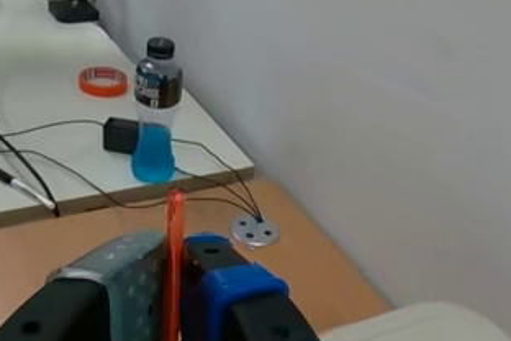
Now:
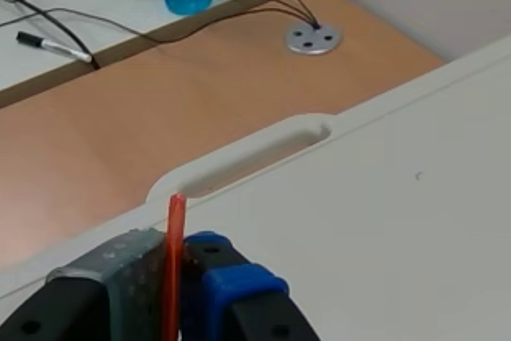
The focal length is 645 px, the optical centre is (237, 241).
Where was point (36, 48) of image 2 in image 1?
[5, 184]
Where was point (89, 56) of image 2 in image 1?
[52, 203]
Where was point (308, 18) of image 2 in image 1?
[253, 211]
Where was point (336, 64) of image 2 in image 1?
[270, 259]
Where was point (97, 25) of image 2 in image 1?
[65, 175]
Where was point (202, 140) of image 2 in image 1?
hidden
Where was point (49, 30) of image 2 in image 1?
[21, 170]
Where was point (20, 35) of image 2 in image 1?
out of view
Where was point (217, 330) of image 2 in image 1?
on the gripper
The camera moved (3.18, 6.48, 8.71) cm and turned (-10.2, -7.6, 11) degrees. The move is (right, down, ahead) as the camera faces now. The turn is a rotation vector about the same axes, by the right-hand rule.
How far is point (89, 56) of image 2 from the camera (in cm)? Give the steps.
In image 1: (52, 203)
Lens distortion: small
With the camera's turn undone = (52, 203) rotated by (10.2, 7.6, -11) degrees = (124, 117)
Shift in y = 117 - 56 = 61 px
Pixels from centre = 117 - 241 = -124 px
Depth = (focal length * move down - pixels from centre * move ahead) / shift = (645 * 6.48 - (-124) * 8.71) / 61 = (4179.6 - (-1080.04)) / 61 = 5259.64 / 61 = 86.2 cm
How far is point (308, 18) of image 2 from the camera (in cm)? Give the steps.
In image 1: (253, 211)
Lens distortion: small
With the camera's turn undone = (253, 211) rotated by (10.2, 7.6, -11) degrees = (323, 82)
Shift in y = 82 - 18 = 64 px
Pixels from centre = 82 - 241 = -159 px
Depth = (focal length * move down - pixels from centre * move ahead) / shift = (645 * 6.48 - (-159) * 8.71) / 64 = (4179.6 - (-1384.89)) / 64 = 5564.49 / 64 = 86.9 cm
